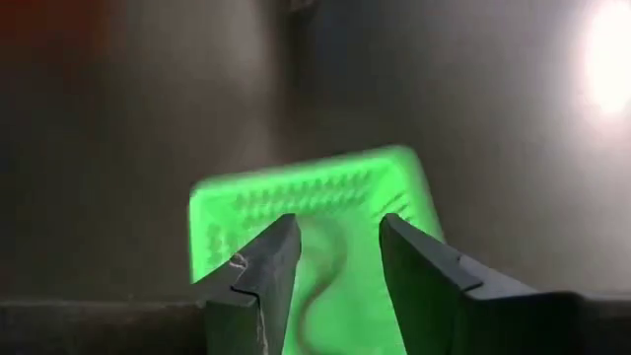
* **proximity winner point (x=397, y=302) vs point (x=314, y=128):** point (x=397, y=302)
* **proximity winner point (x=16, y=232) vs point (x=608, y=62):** point (x=16, y=232)
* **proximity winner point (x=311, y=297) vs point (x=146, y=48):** point (x=311, y=297)
